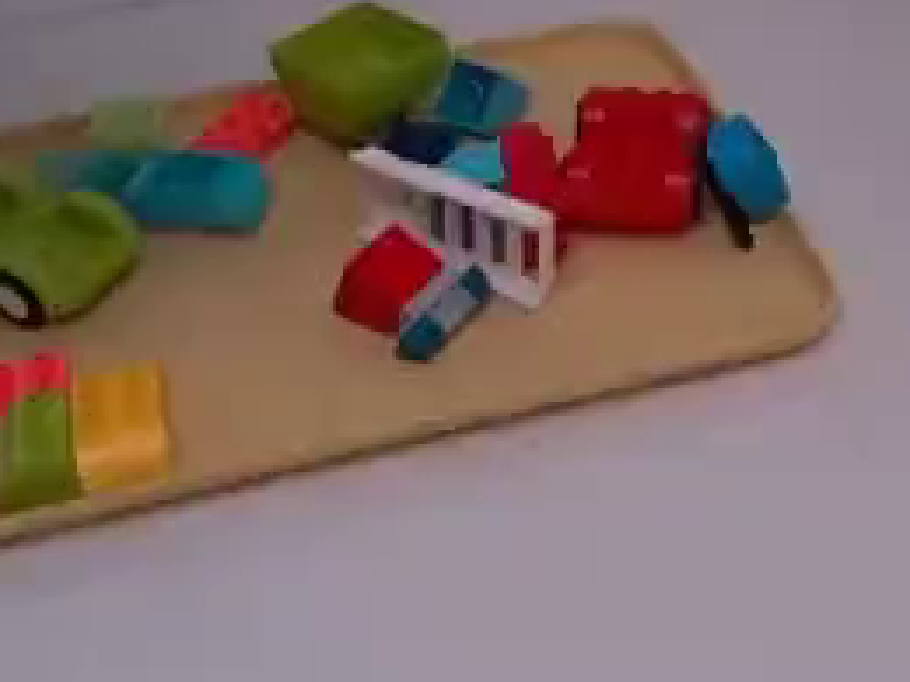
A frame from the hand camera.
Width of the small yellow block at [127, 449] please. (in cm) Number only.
3.2

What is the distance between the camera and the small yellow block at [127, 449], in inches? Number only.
19.2

